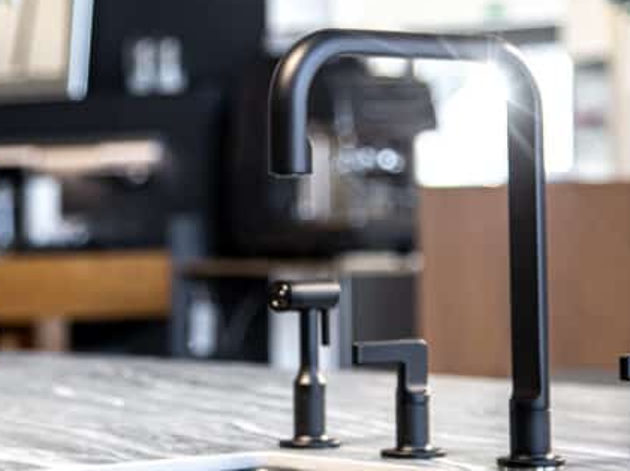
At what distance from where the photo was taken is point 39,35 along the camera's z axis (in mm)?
7814

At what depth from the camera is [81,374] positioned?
2.34 meters

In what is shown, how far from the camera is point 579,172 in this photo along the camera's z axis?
1110 cm

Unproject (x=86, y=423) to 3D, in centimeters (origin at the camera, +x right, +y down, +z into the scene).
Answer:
(-21, 18, 179)

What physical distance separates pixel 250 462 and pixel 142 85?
6.23 m

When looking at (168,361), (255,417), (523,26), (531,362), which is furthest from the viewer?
(523,26)

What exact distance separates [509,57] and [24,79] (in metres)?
6.59

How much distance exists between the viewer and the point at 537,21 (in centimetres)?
1182

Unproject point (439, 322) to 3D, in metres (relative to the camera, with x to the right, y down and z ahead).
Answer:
(0.24, 0.17, 3.68)

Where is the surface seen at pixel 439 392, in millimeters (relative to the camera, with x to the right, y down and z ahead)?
(133, 168, 2051)

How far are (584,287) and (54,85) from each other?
4586 millimetres

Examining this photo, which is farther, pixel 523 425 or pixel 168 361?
pixel 168 361

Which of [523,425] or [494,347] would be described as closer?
[523,425]

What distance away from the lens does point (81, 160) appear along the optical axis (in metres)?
7.59

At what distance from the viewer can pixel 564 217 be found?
3.52m

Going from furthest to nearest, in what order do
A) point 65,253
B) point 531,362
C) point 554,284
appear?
point 65,253
point 554,284
point 531,362

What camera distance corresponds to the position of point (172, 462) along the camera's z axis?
1.50 metres

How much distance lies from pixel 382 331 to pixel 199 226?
193cm

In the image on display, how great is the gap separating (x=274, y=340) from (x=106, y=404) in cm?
528

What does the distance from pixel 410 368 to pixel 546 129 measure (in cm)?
21

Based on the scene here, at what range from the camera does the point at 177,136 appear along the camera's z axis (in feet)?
24.5

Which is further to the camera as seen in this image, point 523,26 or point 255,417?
point 523,26

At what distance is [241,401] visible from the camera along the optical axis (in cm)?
197
